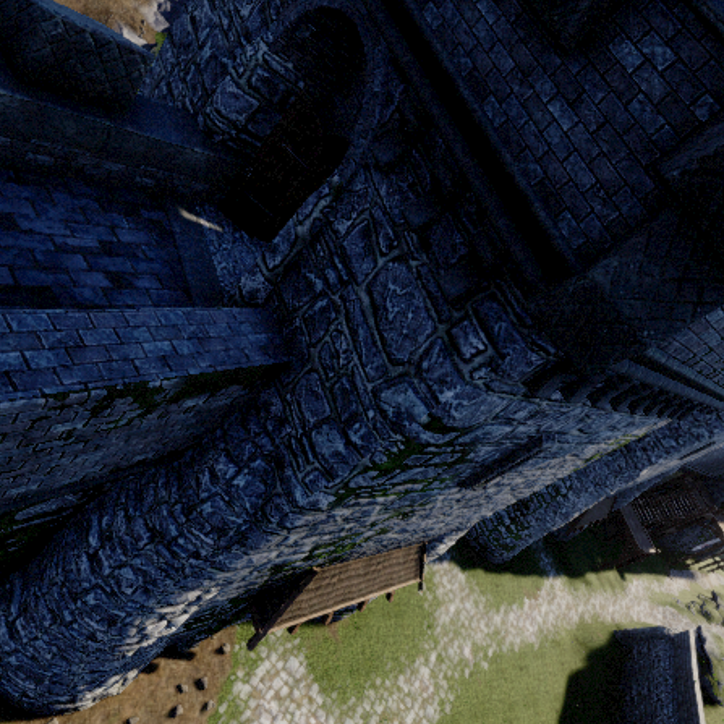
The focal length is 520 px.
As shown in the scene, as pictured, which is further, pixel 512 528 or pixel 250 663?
pixel 512 528

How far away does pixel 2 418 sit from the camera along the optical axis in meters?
4.78

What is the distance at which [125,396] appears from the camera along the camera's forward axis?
5.61 m

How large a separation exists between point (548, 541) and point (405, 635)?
600 inches

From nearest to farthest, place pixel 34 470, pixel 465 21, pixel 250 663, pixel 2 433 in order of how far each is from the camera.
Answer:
pixel 2 433, pixel 465 21, pixel 34 470, pixel 250 663

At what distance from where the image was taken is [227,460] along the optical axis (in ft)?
25.0

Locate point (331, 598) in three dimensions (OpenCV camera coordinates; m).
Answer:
(-0.73, 5.84, 12.36)

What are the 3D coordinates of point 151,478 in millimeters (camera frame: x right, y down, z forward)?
(-3428, 1966, 8777)

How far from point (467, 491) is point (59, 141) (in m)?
8.74

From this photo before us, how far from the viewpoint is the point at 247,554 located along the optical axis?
818 cm

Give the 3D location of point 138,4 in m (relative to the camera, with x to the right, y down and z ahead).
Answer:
(-12.23, -19.76, 32.49)

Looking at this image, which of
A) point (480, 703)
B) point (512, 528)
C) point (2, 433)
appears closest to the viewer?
point (2, 433)

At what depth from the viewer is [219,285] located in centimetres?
895

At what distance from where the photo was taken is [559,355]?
5.37m

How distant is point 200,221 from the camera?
9.63 m

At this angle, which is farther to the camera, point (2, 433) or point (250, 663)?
point (250, 663)

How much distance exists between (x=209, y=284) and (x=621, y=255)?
6.62 m

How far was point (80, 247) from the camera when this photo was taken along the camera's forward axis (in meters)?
7.59

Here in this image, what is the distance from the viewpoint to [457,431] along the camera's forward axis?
6.43m

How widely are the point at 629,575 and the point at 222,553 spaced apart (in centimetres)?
3750

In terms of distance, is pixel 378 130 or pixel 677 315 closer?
pixel 677 315

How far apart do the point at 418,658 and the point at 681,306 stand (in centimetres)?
1940

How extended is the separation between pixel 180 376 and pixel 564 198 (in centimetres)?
435
